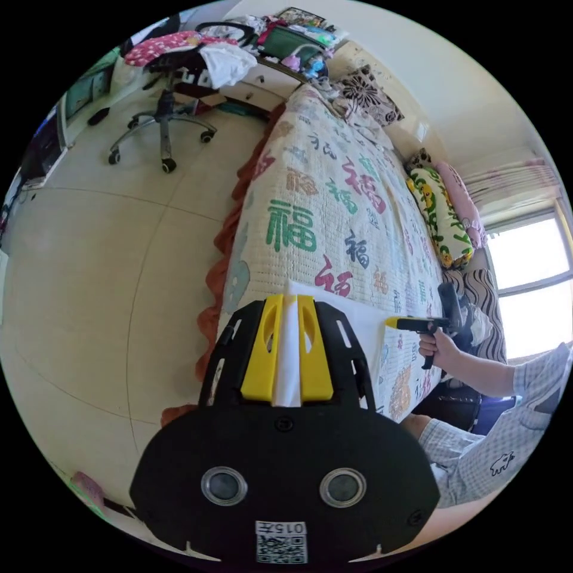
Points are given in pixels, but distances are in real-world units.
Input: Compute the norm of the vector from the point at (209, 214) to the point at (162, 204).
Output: 28.5 cm
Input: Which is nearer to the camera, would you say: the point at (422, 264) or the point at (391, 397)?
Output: The point at (391, 397)
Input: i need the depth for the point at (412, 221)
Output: 84.7 cm
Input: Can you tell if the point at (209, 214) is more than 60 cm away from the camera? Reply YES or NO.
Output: YES
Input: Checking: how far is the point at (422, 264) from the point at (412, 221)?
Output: 30.4 cm
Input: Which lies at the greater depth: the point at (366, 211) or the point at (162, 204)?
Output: The point at (162, 204)
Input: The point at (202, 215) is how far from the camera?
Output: 78.8 cm
